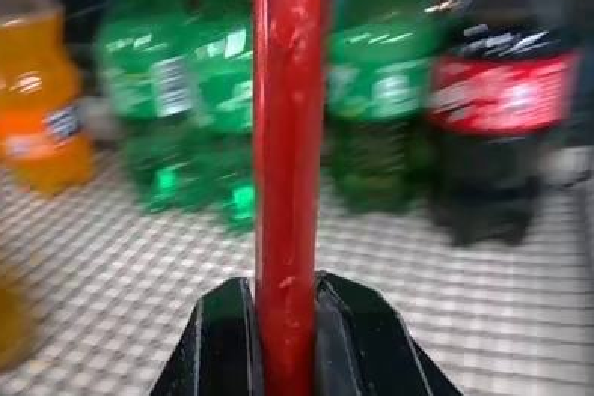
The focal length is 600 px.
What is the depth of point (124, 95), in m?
0.336
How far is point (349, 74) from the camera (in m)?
0.303
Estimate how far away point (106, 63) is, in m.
0.337
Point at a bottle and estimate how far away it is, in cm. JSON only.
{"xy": [502, 79], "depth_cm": 26.2}
